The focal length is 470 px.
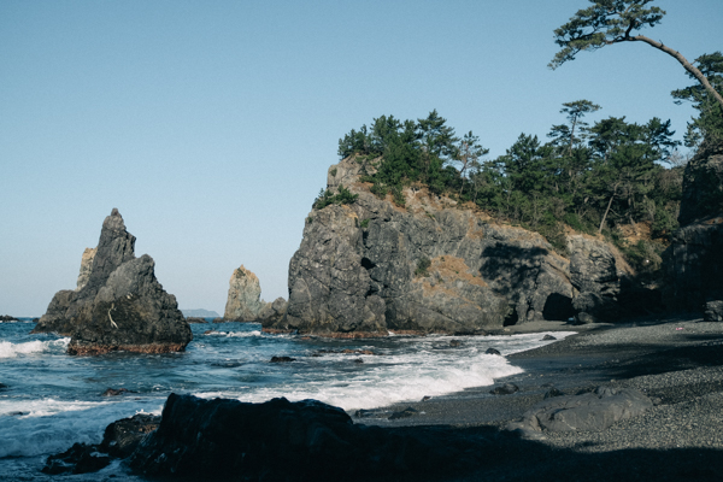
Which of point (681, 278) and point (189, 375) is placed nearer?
point (189, 375)

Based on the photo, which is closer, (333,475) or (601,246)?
(333,475)

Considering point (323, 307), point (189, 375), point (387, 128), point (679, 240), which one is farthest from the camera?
point (387, 128)

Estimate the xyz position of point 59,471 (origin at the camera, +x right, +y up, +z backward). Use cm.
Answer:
(-472, -361, -729)

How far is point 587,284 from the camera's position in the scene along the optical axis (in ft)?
150

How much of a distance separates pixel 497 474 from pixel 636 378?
23.0 ft

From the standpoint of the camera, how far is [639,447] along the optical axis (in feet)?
18.1

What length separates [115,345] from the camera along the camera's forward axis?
28359 mm

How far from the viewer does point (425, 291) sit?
49.8 m

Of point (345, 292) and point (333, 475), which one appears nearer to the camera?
point (333, 475)

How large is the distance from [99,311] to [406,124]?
4972 cm

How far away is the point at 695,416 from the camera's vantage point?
6.39 m

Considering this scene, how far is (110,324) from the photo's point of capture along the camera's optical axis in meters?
28.9

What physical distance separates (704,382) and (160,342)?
28.6 metres

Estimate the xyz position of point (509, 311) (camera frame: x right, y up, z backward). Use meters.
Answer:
(15.44, -7.37, -48.81)

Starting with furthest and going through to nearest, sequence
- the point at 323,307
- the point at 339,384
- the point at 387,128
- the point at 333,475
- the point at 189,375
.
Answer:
1. the point at 387,128
2. the point at 323,307
3. the point at 189,375
4. the point at 339,384
5. the point at 333,475

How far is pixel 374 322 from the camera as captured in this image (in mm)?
48688

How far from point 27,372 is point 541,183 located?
2151 inches

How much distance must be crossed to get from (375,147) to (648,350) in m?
53.1

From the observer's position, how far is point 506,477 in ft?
17.4

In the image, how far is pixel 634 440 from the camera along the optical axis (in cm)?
583

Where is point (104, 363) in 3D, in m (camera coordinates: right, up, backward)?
(-12.91, -6.14, -23.42)

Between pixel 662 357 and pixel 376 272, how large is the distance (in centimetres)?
3797
